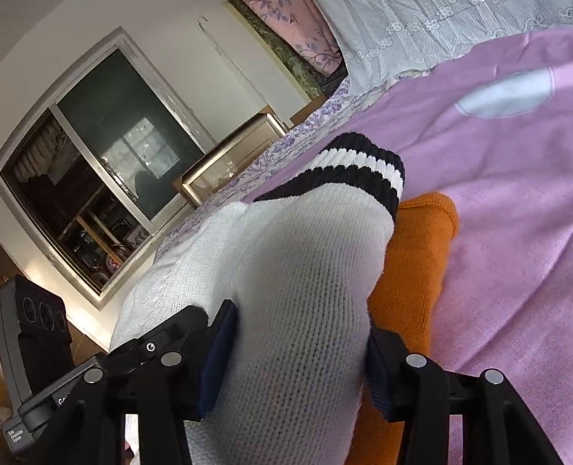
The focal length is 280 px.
spatial distance the folded orange cloth at pixel (x=419, y=255) to the surface at (x=445, y=38):
69.5cm
the cuff at pixel (x=356, y=170) depth (from camera):
14.5cm
depth excess of the folded orange cloth at pixel (x=419, y=255) over the garment at pixel (x=303, y=255):
3.5cm
